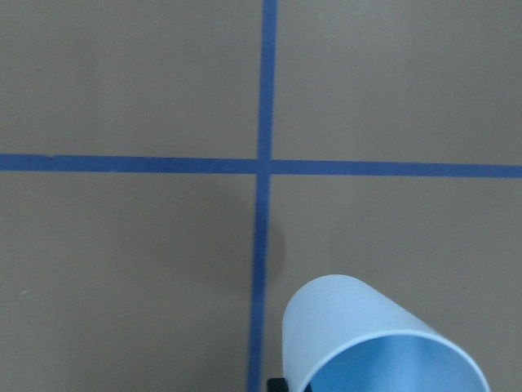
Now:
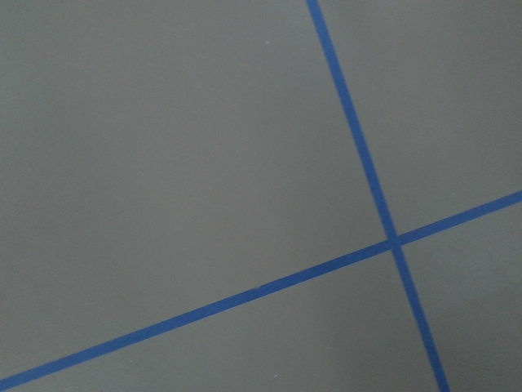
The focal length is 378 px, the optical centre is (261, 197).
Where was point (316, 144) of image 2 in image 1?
out of view
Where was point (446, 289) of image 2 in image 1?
[312, 253]
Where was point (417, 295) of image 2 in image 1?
[274, 247]
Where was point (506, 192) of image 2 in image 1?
[420, 159]
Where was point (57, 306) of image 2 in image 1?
out of view
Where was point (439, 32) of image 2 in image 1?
out of view
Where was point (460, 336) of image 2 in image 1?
hidden
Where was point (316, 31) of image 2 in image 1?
out of view
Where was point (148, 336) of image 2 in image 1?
out of view
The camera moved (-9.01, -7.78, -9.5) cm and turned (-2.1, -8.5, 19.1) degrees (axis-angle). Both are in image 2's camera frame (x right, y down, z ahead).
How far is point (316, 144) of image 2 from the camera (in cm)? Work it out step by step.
Same point in image 1: out of view, so can't triangulate
Depth by eye ~ 34.3 cm
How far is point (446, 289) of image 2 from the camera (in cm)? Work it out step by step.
Same point in image 1: (312, 253)
Lens distortion: small
Without the rotation = (312, 253) rotated by (2.1, 8.5, -19.1) degrees = (383, 211)
Disparity in y = 211 - 289 = -78 px
Pixels from centre = 211 - 197 = 14 px
Depth = (focal length * move down - pixels from centre * move ahead) / disparity = (378 * (-7.78) - 14 * (-9.5)) / (-78) = (-2940.84 - (-133)) / (-78) = -2807.84 / (-78) = 36.0 cm
